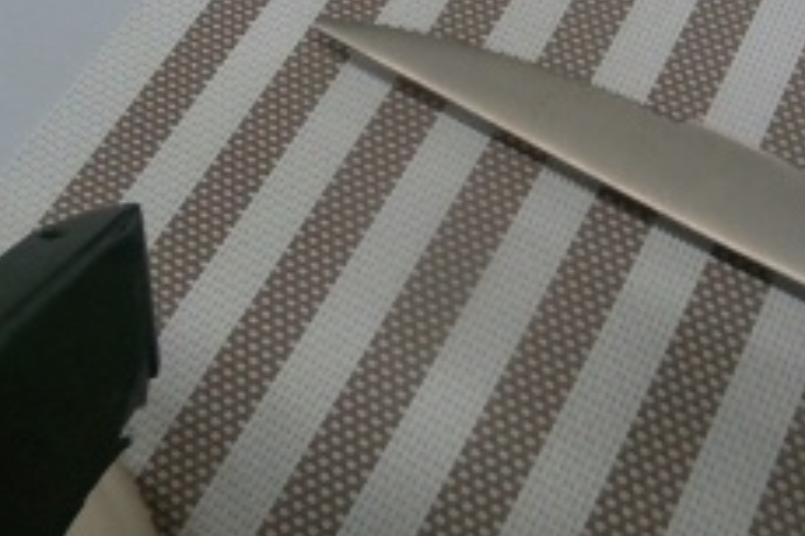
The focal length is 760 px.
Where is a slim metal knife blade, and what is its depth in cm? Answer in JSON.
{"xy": [729, 194], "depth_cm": 13.8}
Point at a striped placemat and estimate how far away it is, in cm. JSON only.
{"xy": [491, 404], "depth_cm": 12.7}
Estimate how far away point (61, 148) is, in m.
0.149
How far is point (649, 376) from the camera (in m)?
0.127
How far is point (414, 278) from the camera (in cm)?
13.6
